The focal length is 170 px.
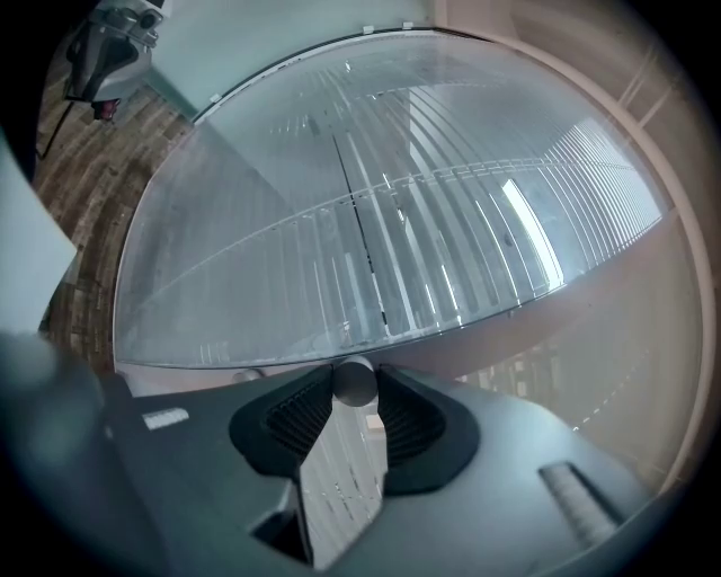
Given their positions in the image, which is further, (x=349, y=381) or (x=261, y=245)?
(x=261, y=245)

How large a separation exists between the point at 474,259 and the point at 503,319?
0.050m

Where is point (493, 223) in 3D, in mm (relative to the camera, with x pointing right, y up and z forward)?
(119, 51, 120)

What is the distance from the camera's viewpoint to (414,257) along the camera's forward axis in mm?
135

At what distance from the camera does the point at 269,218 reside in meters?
0.192

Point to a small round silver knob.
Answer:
[355, 384]

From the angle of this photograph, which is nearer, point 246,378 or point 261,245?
point 246,378

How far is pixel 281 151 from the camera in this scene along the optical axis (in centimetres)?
23.4

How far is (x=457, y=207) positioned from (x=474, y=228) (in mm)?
27

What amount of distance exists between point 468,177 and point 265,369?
0.883ft

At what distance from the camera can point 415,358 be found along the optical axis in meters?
0.108

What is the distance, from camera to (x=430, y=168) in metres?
0.156

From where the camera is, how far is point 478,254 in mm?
119

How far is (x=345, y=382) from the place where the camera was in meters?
0.098

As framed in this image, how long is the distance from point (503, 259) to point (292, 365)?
0.628ft

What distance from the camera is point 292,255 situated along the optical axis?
0.553 feet

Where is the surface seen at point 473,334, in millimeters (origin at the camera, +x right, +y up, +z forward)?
(75, -33, 95)
